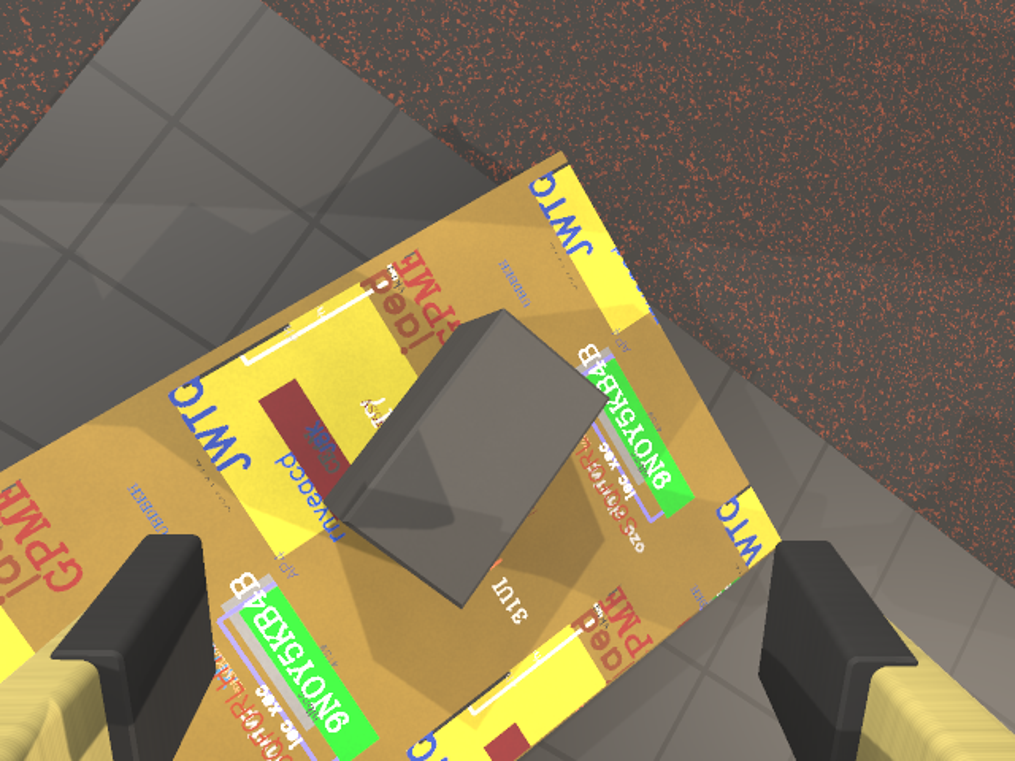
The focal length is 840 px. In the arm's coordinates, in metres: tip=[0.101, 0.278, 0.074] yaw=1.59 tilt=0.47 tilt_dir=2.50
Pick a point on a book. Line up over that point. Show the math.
Book: at (337, 601)
Spot straight below the gripper: (440, 570)
Gap right in the picture ≈ -0.015 m
Gap up in the picture ≈ -0.014 m
Picture right, in the arm's axes = (cos(yaw), sin(yaw)) = (cos(1.59), sin(1.59)) = (-0.019, 1.000)
Picture up, in the arm's axes = (-sin(yaw), cos(yaw)) = (-1.000, -0.019)
Move = gap right × picture right + gap up × picture up = -0.015 × (-0.019, 1.000) + (-0.014) × (-1.000, -0.019) = (0.014, -0.015) m
New position = tip + move = (0.101, 0.278) + (0.014, -0.015) = (0.115, 0.263) m
Distance to move = √(0.014² + (-0.015)²) = 0.021 m
Lined up to begin with (within 0.02 m)? 0.021 ≥ 0.02, so no
